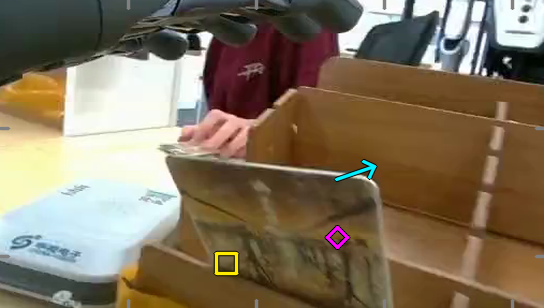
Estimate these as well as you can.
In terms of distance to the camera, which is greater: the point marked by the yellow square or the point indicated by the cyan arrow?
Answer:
point indicated by the cyan arrow
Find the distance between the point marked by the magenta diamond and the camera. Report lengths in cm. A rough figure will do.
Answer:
10
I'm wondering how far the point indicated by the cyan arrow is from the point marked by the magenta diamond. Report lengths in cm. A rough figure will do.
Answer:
12
